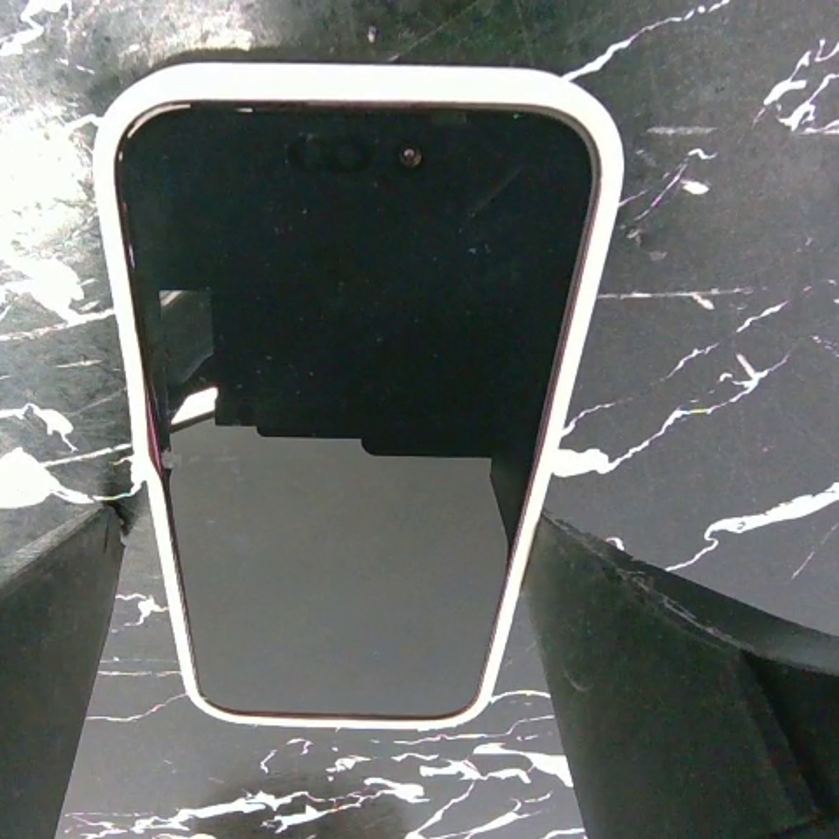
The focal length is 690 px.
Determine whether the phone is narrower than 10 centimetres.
Yes
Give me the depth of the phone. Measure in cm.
Maybe 10.5 centimetres.
